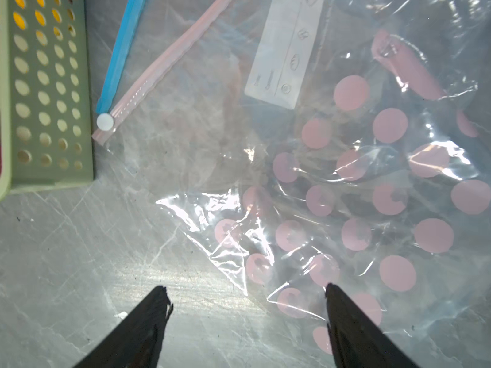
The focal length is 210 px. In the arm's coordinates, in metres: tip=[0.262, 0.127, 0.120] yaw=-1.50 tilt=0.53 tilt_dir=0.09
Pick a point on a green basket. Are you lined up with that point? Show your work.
Green basket: pixel (32, 90)
Where the gripper would land: (249, 242)
Offset right in the picture ≈ -0.152 m
Offset up in the picture ≈ 0.111 m
Picture right, in the arm's axes = (cos(yaw), sin(yaw)) = (cos(-1.50), sin(-1.50)) = (0.071, -0.997)
Picture up, in the arm's axes = (-sin(yaw), cos(yaw)) = (0.997, 0.071)
Move = offset right × picture right + offset up × picture up = -0.152 × (0.071, -0.997) + 0.111 × (0.997, 0.071) = (0.100, 0.159) m
New position = tip + move = (0.262, 0.127) + (0.100, 0.159) = (0.362, 0.286) m
Length of the move = √(0.100² + 0.159²) = 0.188 m
Lined up (within 0.02 m)? 0.188 ≥ 0.02, so no
